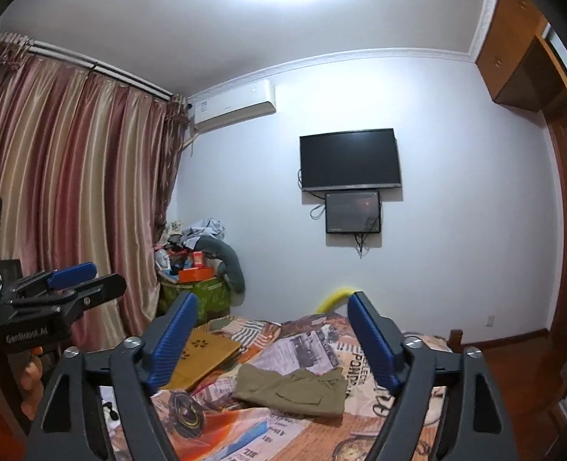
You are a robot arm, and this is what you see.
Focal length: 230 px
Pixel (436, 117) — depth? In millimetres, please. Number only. 1352
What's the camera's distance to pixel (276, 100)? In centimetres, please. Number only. 183.1
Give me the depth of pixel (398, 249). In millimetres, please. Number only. 1500
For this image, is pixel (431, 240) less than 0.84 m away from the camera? no
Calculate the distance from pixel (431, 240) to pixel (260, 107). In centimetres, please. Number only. 171.2
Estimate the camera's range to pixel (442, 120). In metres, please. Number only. 1.336
